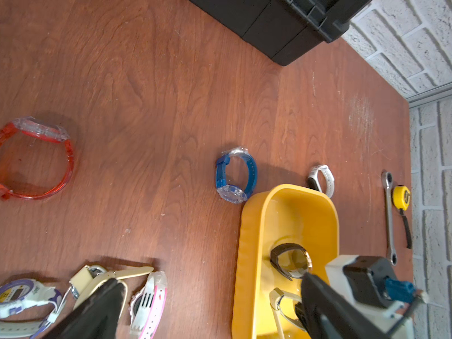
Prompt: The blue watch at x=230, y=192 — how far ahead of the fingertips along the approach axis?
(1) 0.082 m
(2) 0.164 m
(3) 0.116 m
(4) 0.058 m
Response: 2

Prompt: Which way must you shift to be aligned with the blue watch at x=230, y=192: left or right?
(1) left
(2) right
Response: 2

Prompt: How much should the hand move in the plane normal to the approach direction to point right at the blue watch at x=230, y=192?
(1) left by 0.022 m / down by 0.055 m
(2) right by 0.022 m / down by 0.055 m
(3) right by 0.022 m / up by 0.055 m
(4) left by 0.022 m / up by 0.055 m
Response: 2

